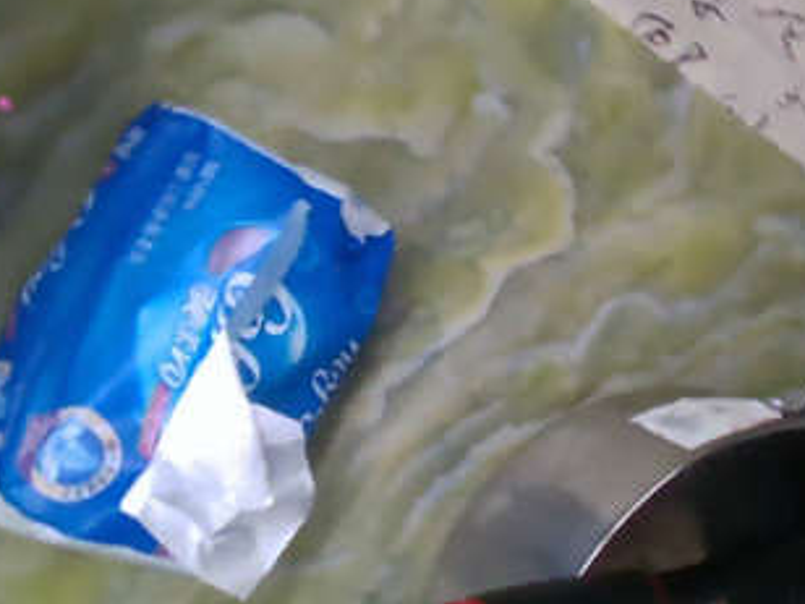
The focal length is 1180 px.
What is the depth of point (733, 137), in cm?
55.1
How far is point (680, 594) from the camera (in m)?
0.432
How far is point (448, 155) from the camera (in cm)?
47.7
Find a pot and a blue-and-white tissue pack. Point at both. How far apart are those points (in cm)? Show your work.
Pot: pixel (665, 479), depth ~ 39.7 cm
Blue-and-white tissue pack: pixel (189, 322), depth ~ 39.3 cm
Offset in the image plane ~ 16.7 cm
Depth offset = 39.7 - 39.3 = 0.4 cm
Straight-line distance = sqrt(offset in the image plane**2 + depth offset**2) = sqrt(16.7**2 + 0.4**2) = 16.7 cm
